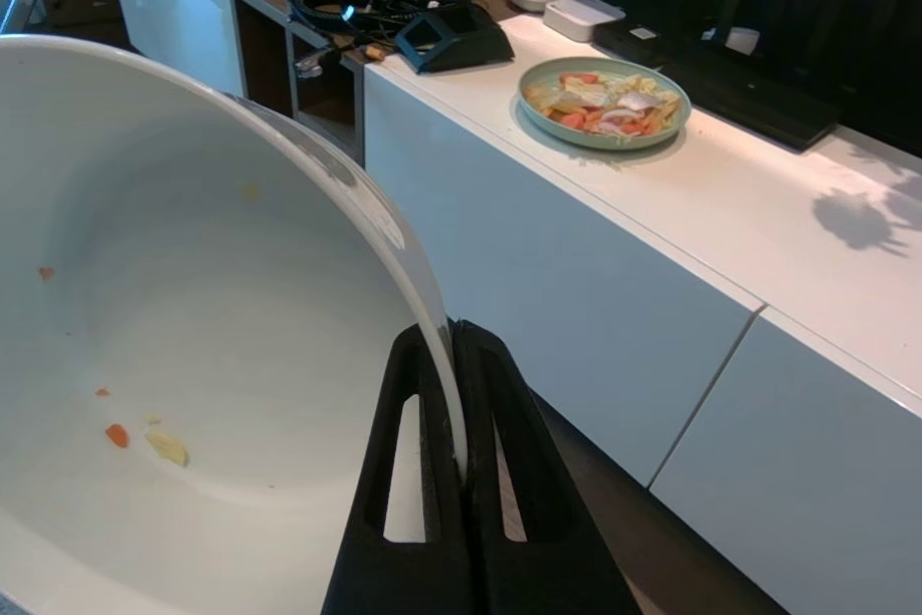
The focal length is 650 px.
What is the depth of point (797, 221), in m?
0.628
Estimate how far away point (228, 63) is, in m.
1.196
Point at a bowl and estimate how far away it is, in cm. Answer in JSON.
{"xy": [543, 73], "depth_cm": 77.5}
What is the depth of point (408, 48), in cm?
82.1
